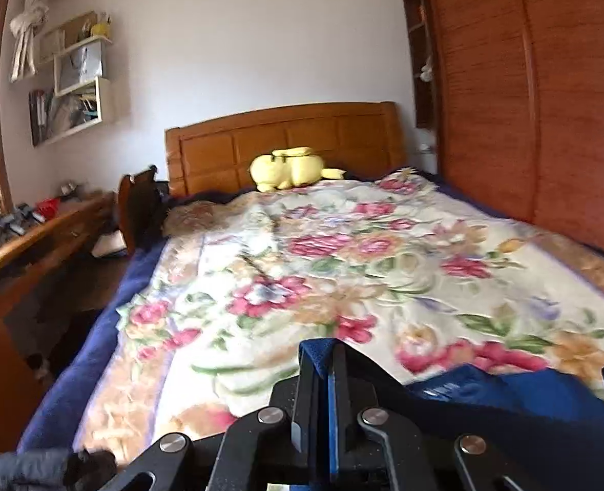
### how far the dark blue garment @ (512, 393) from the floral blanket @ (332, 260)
60.6 centimetres

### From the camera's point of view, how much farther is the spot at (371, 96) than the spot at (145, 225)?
53.6 centimetres

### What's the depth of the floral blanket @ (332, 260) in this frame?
88.5 centimetres

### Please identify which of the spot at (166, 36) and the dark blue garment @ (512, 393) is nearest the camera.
the dark blue garment @ (512, 393)

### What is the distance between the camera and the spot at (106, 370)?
52.0 centimetres

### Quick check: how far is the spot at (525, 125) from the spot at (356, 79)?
110.0 centimetres

